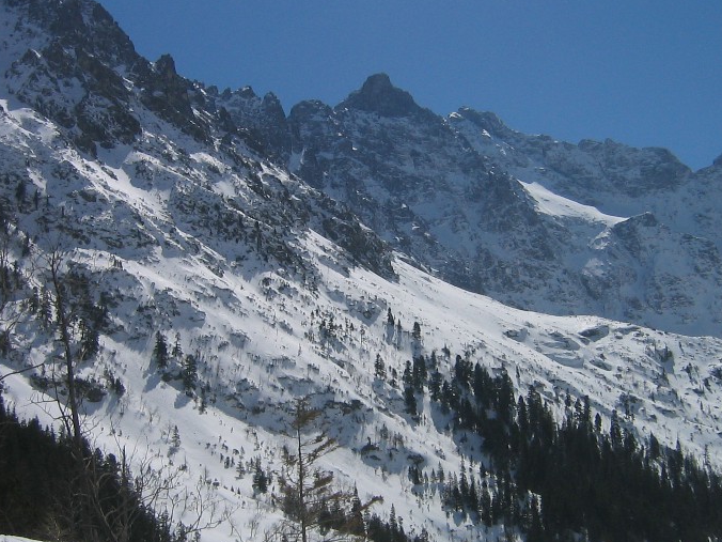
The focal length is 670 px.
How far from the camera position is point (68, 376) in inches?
745

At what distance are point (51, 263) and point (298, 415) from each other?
833 centimetres

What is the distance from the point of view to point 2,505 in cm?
5388

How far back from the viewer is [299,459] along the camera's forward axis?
21291 millimetres

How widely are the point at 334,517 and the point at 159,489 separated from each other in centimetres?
524

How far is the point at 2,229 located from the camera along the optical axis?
581 inches

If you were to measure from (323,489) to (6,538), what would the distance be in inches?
474

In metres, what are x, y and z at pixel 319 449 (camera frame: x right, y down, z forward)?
(-1.26, 5.41, 20.26)

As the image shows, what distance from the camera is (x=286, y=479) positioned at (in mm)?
26657

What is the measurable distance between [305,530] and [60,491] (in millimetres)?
33409

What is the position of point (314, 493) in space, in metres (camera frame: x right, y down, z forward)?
(-1.47, 6.97, 20.99)

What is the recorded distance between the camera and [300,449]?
21351 millimetres

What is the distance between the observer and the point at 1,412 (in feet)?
220

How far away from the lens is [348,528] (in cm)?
1971

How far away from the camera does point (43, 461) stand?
67.5m

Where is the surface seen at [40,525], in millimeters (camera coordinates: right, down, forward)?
(-23650, 18723, 49113)
